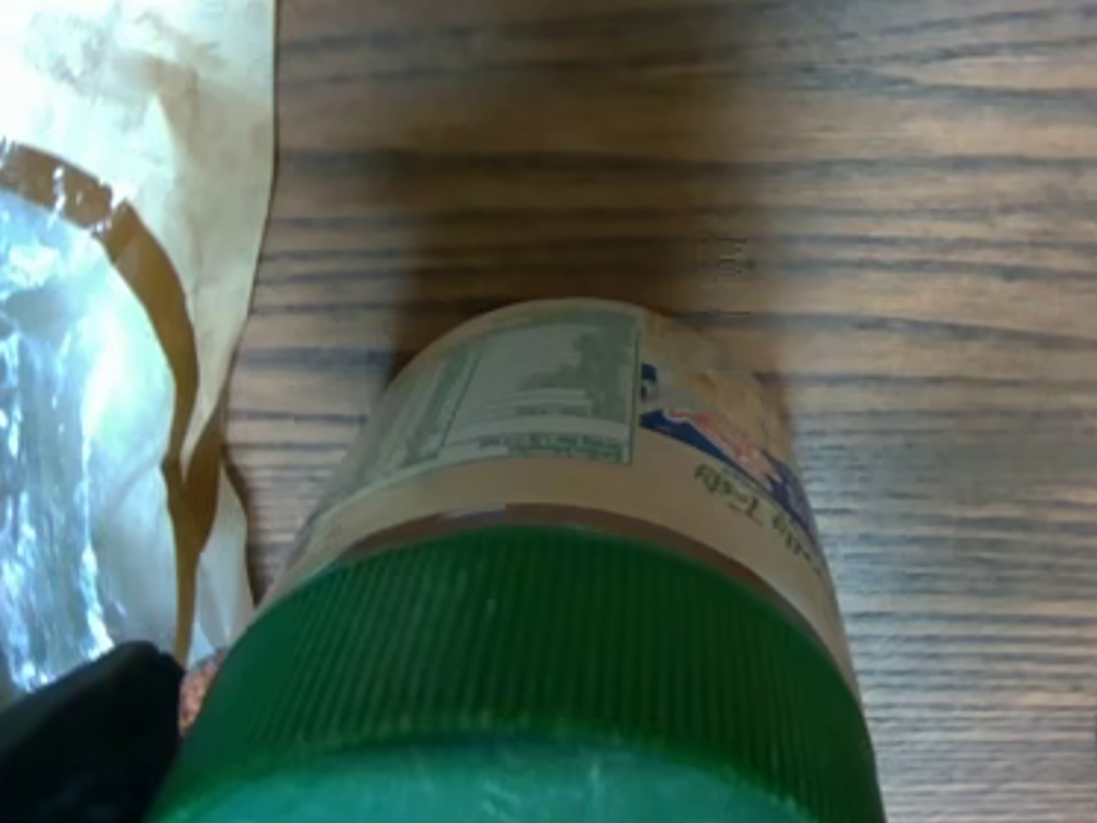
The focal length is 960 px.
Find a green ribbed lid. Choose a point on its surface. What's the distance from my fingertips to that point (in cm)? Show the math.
Where the fingertips would meet: pixel (659, 698), depth: about 9.5 cm
Green ribbed lid: pixel (524, 703), depth: about 6.6 cm
Forward = object depth - fingertip depth = 6.6 - 9.5 = -2.9 cm
Right of the fingertips: about -0.9 cm
Down from the fingertips: about -1.0 cm
Total distance = sqrt(forward^2 + right^2 + down^2) = sqrt((-2.9)^2 + (-0.9)^2 + (-1.0)^2) = 3.2 cm
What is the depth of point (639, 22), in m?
0.126
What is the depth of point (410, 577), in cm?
7.6
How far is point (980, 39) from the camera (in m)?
0.127
